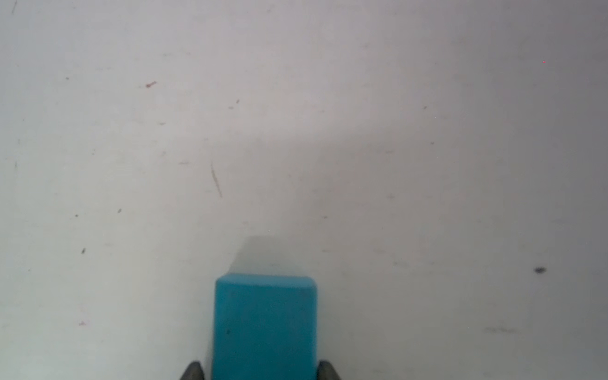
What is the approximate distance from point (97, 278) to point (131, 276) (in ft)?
0.040

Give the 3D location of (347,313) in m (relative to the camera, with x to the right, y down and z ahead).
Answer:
(0.013, 0.036, 0.100)

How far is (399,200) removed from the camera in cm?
10.4

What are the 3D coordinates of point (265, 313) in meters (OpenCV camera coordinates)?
(-0.011, 0.031, 0.083)

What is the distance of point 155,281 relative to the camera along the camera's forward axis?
0.096 meters

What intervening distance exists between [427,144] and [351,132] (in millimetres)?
24

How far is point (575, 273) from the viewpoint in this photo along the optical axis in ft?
0.343

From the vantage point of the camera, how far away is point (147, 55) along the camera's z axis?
105mm

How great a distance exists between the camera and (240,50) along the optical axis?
0.107 m

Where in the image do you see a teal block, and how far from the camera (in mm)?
(263, 335), 82 mm

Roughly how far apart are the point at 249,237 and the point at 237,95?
0.147 ft

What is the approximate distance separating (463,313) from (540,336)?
0.021 meters

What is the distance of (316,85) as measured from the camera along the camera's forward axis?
107mm

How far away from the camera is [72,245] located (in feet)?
0.311

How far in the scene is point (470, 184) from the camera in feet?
0.348
